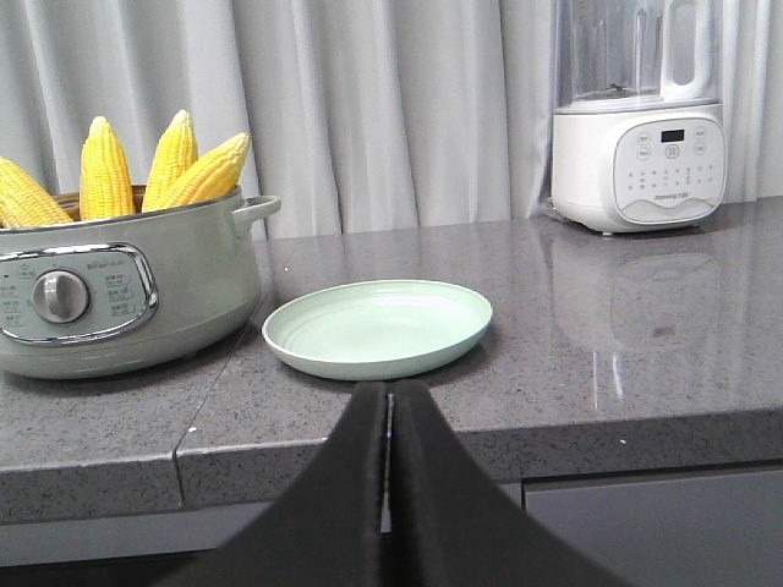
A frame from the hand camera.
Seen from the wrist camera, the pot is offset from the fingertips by 202 mm to the left.
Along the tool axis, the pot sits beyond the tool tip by 325 mm.
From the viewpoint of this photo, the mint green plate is 547 mm away.
